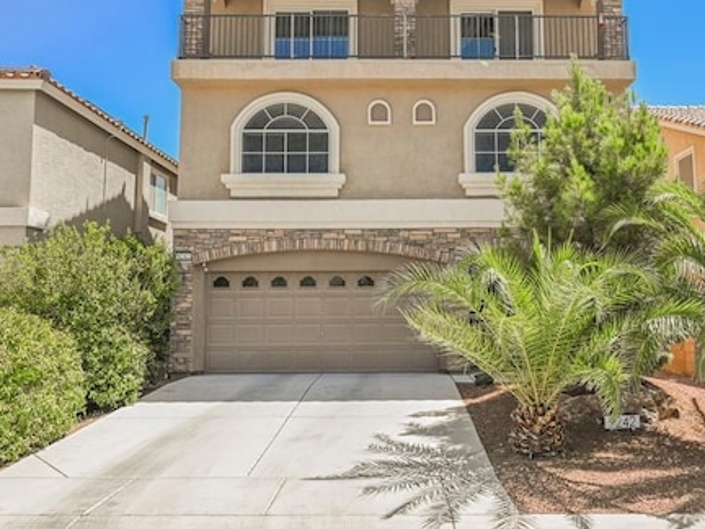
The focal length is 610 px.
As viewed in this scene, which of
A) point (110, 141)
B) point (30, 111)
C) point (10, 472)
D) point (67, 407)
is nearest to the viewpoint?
point (10, 472)

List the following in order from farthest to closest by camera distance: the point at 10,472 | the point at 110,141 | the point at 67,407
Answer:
the point at 110,141 > the point at 67,407 > the point at 10,472

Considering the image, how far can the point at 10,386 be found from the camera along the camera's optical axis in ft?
26.7

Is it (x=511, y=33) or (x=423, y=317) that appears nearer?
(x=423, y=317)

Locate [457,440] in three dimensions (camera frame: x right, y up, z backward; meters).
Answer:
(1.48, -2.45, -8.54)

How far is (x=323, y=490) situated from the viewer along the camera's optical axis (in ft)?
22.5

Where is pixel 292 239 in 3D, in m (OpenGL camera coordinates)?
(-1.30, 0.57, -13.86)

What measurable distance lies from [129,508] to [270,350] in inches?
300

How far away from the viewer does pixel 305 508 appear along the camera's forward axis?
6.39 meters

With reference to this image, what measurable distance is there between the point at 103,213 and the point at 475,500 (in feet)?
42.8

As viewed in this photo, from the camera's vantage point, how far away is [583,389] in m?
9.92

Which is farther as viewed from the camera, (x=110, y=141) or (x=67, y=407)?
(x=110, y=141)

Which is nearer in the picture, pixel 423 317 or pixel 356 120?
pixel 423 317

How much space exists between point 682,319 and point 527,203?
320cm

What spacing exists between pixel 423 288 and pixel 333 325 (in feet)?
19.2

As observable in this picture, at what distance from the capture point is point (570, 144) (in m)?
9.17

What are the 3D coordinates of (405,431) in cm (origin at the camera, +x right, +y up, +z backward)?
(79, -245, -904)

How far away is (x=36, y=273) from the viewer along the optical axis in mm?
10834

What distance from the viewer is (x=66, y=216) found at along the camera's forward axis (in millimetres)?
14705

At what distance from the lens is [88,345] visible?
1066 centimetres

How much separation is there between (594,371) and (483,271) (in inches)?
84.3

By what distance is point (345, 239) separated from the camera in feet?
45.2

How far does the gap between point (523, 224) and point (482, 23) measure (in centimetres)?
744
